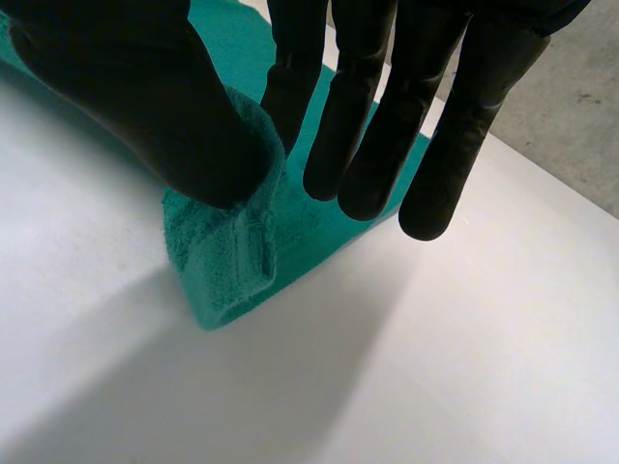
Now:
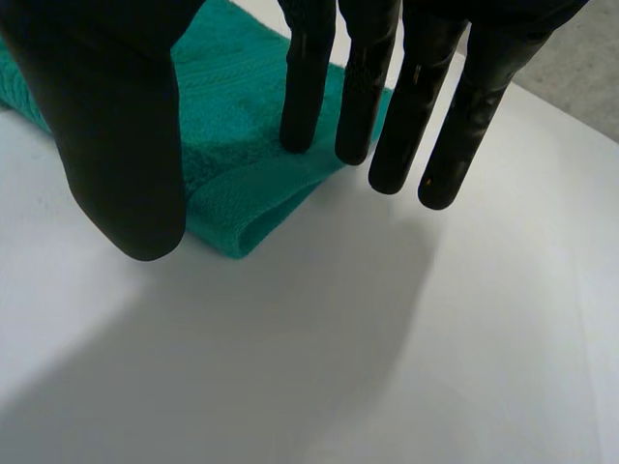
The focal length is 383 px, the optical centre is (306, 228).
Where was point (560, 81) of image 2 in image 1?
[604, 184]
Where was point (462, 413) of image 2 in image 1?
out of view
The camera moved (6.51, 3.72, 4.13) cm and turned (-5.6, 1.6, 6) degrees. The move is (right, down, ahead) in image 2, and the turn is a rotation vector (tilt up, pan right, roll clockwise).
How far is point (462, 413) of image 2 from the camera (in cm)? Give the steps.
Match in image 1: out of view, so can't triangulate
Estimated depth ≈ 11.7 cm
